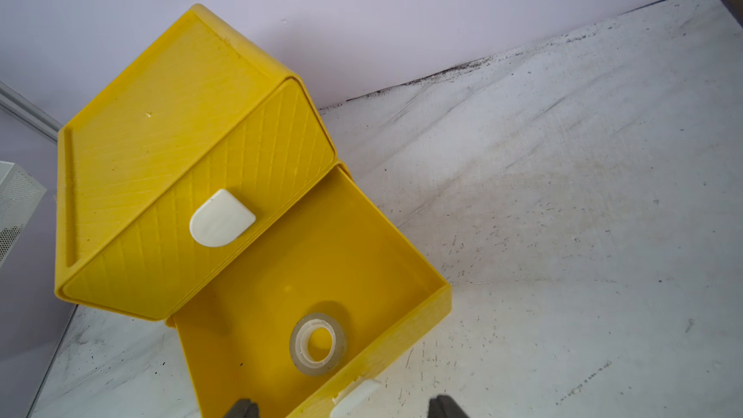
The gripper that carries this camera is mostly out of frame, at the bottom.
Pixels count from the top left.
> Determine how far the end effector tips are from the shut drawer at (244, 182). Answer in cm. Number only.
14.9
